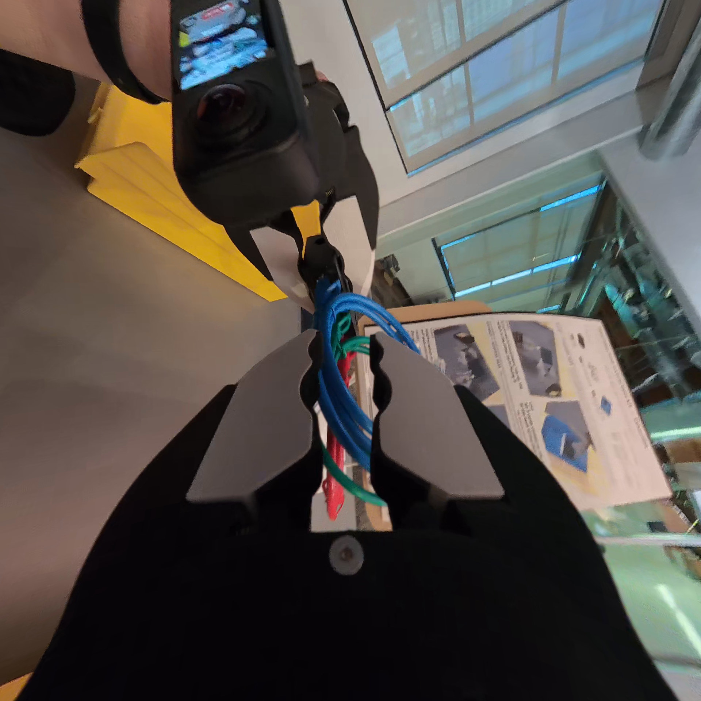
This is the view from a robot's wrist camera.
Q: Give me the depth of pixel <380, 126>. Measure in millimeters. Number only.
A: 2698
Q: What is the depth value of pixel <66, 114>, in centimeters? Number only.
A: 28.5
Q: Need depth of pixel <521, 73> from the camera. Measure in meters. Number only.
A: 2.465
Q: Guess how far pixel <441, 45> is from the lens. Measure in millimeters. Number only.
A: 2261
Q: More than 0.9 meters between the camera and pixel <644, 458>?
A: No.
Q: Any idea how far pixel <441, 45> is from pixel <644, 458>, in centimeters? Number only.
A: 311.2
